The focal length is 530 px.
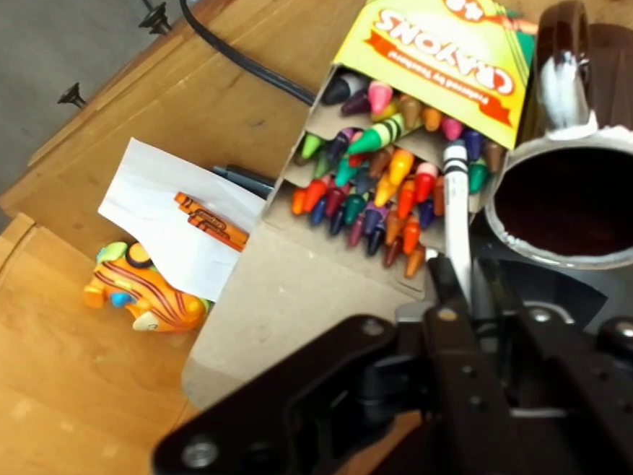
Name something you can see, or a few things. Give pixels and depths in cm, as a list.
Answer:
- orange toy (148,292): 54.5 cm
- packed crayons (397,172): 19.7 cm
- white crayon (457,204): 18.4 cm
- open crayon box (436,53): 20.3 cm

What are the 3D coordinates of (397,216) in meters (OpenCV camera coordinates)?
(0.032, -0.008, 0.207)

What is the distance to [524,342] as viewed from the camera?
0.115 meters

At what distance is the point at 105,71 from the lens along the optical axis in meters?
1.589

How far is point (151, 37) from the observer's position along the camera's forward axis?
4.631 feet

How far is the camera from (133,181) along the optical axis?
0.462 m

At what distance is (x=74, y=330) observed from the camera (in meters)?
0.619

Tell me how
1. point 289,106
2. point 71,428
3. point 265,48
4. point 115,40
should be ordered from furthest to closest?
point 115,40, point 71,428, point 289,106, point 265,48

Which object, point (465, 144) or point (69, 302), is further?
point (69, 302)

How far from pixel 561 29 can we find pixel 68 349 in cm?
59.8

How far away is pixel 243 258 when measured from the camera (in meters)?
0.210

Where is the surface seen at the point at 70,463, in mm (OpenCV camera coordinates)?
(-260, 241, 592)

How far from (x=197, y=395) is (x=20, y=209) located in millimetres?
506

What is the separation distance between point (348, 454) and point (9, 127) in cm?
227.8

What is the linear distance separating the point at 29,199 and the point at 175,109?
0.287 meters

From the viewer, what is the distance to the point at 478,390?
0.297 ft

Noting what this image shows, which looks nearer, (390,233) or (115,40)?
(390,233)

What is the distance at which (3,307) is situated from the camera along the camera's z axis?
1.903 ft
